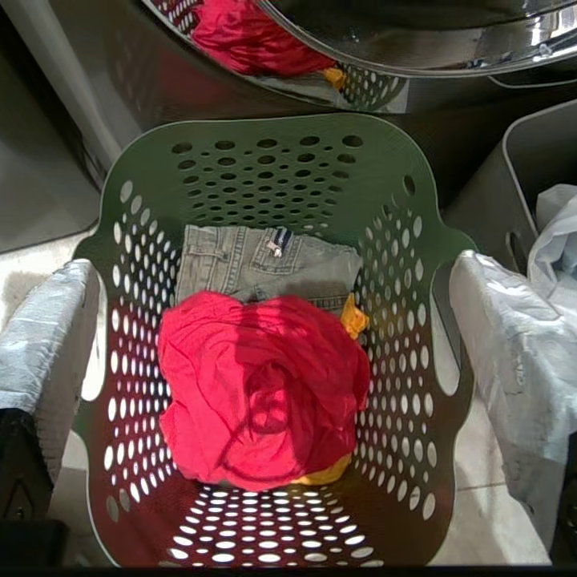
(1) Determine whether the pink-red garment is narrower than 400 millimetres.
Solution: Yes
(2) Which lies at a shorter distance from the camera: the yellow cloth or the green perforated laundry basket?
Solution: The green perforated laundry basket is closer.
